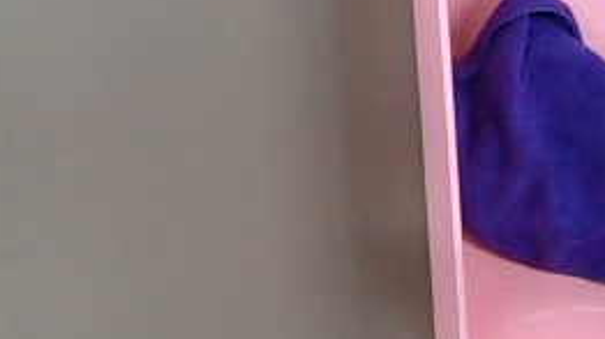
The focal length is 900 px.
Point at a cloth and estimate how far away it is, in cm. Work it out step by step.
Location: (580, 146)
Edge pixels: (538, 266), (597, 55)
Apparent span = √((597 - 538)² + (266 - 55)²) = 219 px
Actual span ≈ 13.6 cm
Distance from the camera = focal length × actual span / apparent span = 900 × 13.6 / 219 = 55.9 cm
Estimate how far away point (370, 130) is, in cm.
56.5
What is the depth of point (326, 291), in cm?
58.4
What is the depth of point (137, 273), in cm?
58.1
